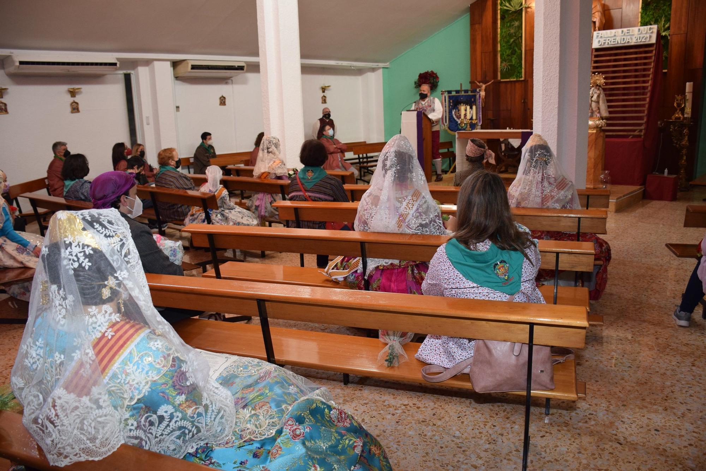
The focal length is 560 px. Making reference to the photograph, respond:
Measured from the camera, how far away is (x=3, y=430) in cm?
154

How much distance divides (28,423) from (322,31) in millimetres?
9789

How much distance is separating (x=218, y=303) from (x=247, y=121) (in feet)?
30.4

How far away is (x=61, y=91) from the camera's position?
8688 millimetres

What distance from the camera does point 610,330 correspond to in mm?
3406

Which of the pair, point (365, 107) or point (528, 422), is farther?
point (365, 107)

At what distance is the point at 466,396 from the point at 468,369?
1.51 feet

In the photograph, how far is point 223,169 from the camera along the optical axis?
9.71 meters

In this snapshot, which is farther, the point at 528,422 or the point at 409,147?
the point at 409,147

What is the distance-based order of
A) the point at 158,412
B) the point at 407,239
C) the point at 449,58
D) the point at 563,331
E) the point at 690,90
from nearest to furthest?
the point at 158,412, the point at 563,331, the point at 407,239, the point at 690,90, the point at 449,58

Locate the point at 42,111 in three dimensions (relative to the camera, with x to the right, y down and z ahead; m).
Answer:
(-4.70, -1.88, 8.51)

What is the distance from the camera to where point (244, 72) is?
36.1 ft

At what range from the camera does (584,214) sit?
3457mm

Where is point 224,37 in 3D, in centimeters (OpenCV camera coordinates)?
(-217, -334, 947)

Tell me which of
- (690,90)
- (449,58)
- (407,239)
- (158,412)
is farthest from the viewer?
(449,58)

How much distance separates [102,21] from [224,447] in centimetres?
790

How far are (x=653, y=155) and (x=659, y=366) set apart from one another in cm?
647

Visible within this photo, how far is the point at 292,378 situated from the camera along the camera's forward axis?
1.79 m

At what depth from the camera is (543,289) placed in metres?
3.16

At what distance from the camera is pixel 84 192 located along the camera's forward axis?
5.60m

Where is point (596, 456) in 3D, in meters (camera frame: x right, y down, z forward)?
(0.96, 0.87, 2.21)

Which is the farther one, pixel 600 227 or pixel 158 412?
pixel 600 227

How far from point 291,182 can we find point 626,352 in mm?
2895
